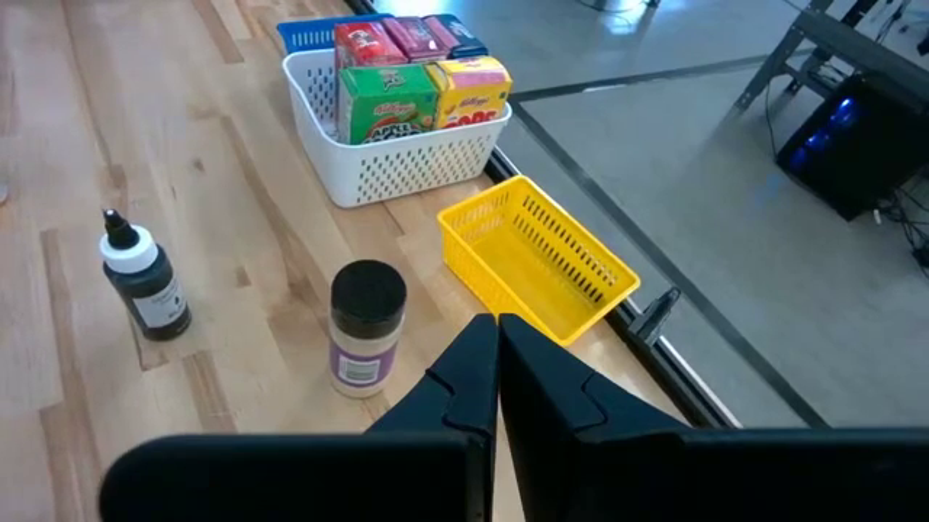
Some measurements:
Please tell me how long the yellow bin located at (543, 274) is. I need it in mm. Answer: 160
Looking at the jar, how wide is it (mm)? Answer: 44
